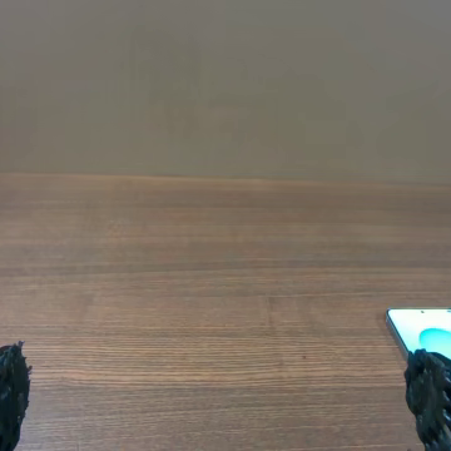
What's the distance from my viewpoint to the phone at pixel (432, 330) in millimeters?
~351 mm
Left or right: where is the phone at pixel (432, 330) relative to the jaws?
right
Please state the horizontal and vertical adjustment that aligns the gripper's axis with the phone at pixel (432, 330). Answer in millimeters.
right: 180 mm, down: 163 mm
